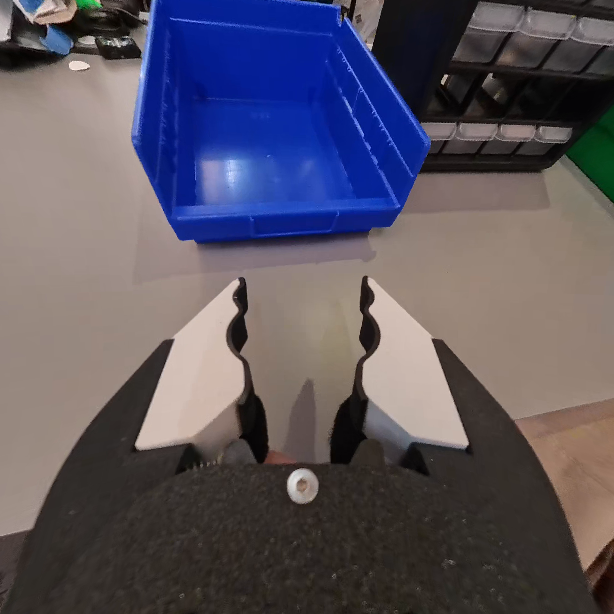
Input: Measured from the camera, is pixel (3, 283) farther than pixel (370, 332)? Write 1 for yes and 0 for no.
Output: 1
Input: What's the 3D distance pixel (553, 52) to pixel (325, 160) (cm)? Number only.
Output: 24.6
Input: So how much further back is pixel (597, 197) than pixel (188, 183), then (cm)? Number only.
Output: 12.3
